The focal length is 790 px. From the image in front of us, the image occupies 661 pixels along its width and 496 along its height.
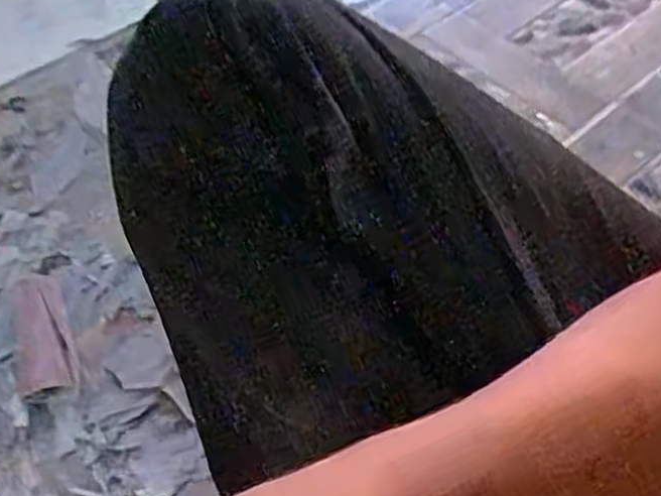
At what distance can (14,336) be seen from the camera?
58.0cm

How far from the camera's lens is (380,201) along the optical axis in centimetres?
41.5

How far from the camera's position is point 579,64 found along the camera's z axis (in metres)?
0.815

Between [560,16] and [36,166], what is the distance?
0.569 m

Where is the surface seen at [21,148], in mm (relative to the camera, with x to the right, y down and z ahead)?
(-278, -89, 709)

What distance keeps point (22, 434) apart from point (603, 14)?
2.383ft

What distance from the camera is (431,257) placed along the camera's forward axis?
0.434 metres

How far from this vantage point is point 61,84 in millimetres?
763

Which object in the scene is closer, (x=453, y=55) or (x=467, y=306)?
(x=467, y=306)

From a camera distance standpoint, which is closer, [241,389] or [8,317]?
[241,389]

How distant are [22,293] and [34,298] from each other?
11mm

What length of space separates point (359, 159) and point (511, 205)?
0.303 ft

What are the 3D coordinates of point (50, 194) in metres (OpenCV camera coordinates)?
(-0.241, -0.046, 0.679)

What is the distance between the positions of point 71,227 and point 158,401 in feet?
0.611

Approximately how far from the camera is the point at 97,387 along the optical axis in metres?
0.562

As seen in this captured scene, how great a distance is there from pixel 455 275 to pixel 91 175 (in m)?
0.385

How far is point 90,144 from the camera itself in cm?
70.9

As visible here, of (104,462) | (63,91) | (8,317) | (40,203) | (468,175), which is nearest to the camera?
(468,175)

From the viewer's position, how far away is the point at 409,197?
16.43 inches

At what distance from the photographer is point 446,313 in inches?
17.77

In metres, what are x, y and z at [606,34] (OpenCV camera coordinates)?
(0.299, -0.231, 0.854)

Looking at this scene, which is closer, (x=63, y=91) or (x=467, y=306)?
(x=467, y=306)

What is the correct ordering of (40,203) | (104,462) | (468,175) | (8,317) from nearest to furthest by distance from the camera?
(468,175), (104,462), (8,317), (40,203)
